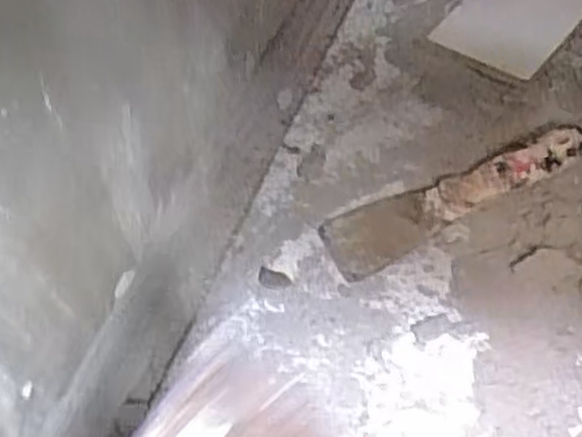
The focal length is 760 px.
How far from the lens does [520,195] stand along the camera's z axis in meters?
0.505

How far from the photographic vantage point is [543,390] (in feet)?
1.459

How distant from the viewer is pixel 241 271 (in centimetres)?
48.5

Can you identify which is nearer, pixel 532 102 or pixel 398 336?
pixel 398 336

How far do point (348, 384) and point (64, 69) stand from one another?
0.877 feet

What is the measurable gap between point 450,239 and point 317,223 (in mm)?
87

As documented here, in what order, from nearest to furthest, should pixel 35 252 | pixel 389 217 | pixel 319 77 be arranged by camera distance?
pixel 35 252, pixel 389 217, pixel 319 77

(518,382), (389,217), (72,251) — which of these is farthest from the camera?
(389,217)

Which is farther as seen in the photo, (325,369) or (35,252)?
(325,369)

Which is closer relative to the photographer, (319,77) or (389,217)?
(389,217)

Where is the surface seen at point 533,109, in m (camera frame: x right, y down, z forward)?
(0.175, -0.079, 0.552)

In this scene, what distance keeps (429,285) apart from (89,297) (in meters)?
0.230

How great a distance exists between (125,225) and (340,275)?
0.179m

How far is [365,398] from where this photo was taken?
1.452 feet

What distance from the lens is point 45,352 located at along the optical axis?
309mm

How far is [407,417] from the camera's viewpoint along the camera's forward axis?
436 millimetres

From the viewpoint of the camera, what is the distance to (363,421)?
435 mm

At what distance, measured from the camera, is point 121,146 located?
1.032 ft

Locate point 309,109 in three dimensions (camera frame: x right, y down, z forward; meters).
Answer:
(0.013, -0.080, 0.559)

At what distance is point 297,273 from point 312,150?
0.100m

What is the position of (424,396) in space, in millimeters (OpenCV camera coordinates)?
(77, 103, 444)

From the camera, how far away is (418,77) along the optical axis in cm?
57.6

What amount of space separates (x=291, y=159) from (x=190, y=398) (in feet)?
1.090
